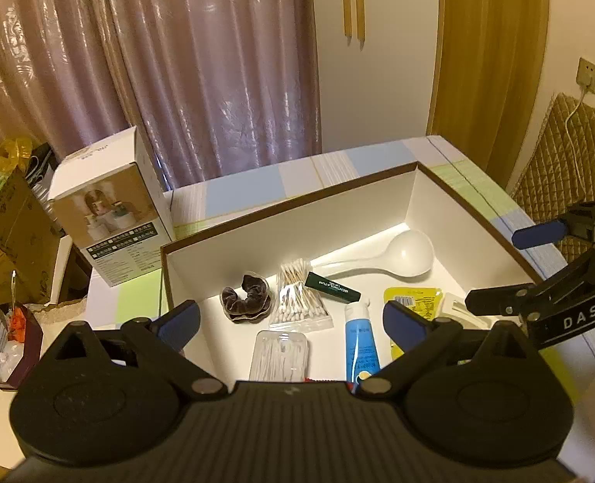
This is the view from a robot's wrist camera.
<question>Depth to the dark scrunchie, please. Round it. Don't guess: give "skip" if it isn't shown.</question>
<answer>13 inches</answer>
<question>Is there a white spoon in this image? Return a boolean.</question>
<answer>true</answer>
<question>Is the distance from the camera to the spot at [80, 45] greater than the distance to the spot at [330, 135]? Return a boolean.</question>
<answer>false</answer>
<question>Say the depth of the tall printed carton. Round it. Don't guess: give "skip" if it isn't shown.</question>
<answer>12 inches</answer>
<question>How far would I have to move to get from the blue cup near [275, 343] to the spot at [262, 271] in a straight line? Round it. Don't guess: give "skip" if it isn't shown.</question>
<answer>skip</answer>
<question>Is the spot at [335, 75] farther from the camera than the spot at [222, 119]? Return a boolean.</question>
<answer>false</answer>
